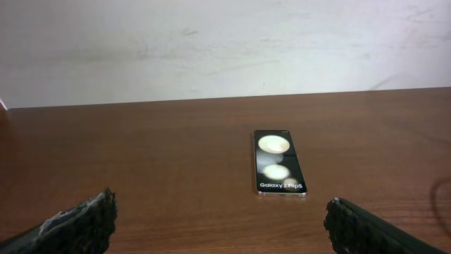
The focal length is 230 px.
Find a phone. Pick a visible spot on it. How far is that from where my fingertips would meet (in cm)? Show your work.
Where the fingertips would meet: at (223, 208), depth: about 9.5 cm
Phone: at (279, 177), depth: about 34.5 cm
Forward = object depth - fingertip depth = 34.5 - 9.5 = 25.0 cm
Right of the fingertips: about 8.2 cm
Down from the fingertips: about 4.2 cm
Straight-line distance = sqrt(forward^2 + right^2 + down^2) = sqrt(25.0^2 + 8.2^2 + 4.2^2) = 26.6 cm
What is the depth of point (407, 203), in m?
0.301
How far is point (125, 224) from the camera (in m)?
0.288
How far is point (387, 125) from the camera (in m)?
0.471
